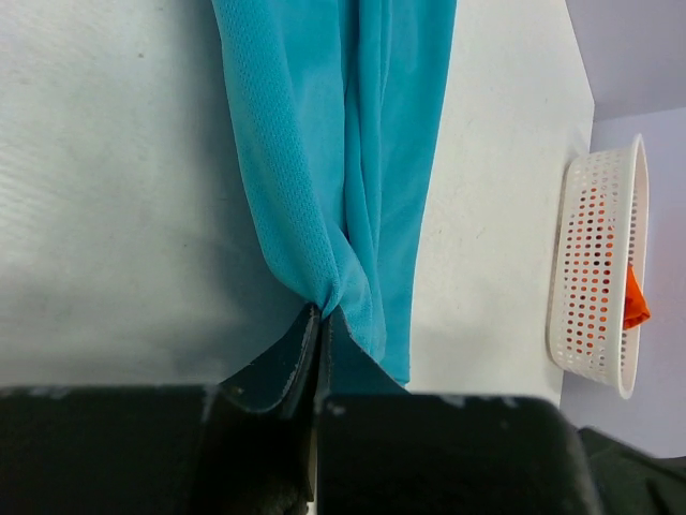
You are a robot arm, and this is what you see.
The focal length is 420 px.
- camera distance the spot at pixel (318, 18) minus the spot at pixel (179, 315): 2.8 centimeters
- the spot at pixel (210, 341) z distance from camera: 17.8 centimeters
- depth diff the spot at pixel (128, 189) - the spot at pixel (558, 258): -41.6 centimeters
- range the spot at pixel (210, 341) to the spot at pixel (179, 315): 1.9 centimeters
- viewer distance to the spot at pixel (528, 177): 48.5 centimeters
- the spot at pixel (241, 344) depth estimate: 19.0 centimeters
